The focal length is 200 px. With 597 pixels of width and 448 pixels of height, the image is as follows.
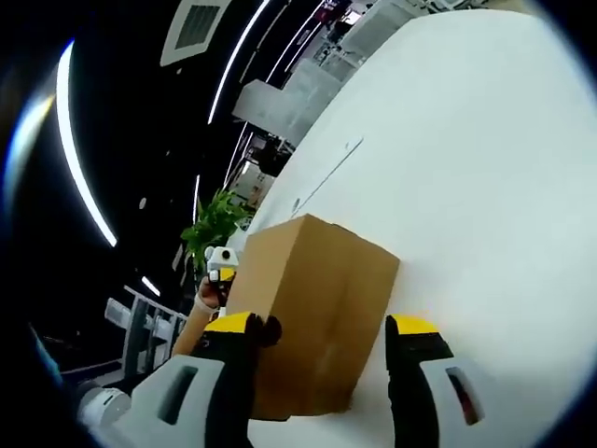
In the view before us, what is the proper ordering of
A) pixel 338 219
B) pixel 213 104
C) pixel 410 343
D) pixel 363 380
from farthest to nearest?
pixel 213 104 → pixel 338 219 → pixel 363 380 → pixel 410 343

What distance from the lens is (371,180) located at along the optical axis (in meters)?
0.25

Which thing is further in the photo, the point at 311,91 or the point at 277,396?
the point at 311,91

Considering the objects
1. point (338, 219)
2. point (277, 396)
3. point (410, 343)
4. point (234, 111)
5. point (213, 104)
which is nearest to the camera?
point (410, 343)

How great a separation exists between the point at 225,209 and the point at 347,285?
75.7cm

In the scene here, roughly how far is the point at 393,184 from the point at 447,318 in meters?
0.15

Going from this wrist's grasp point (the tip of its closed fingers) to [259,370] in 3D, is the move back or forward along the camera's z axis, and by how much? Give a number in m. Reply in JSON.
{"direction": "back", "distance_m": 0.036}

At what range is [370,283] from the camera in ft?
0.43

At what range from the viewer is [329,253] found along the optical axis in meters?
0.12

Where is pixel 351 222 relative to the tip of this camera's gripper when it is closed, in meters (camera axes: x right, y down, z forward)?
(0.039, -0.064, 0.124)

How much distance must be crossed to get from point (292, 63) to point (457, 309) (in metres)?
6.31

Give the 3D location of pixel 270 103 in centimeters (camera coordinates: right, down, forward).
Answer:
(-116.7, -356.5, 467.1)

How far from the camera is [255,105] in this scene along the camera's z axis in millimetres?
4646

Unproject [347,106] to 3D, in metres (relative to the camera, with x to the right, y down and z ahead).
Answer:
(0.103, -0.357, 0.490)

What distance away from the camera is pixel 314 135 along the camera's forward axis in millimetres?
701

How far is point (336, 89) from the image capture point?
2.531ft

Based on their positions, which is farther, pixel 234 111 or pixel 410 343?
pixel 234 111

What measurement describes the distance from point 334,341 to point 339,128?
1.623ft

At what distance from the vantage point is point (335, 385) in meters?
0.11

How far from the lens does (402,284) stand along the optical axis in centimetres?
14.5

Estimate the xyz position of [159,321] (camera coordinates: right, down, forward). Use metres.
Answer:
(-1.933, 1.169, 1.712)

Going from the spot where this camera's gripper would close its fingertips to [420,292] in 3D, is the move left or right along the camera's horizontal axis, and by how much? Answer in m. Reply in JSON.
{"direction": "right", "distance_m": 0.070}

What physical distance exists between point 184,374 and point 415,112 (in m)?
0.32

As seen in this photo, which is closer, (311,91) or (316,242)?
(316,242)

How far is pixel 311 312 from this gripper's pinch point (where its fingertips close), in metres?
0.02

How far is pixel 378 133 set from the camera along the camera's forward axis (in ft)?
0.90

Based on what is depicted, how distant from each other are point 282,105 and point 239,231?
722 millimetres
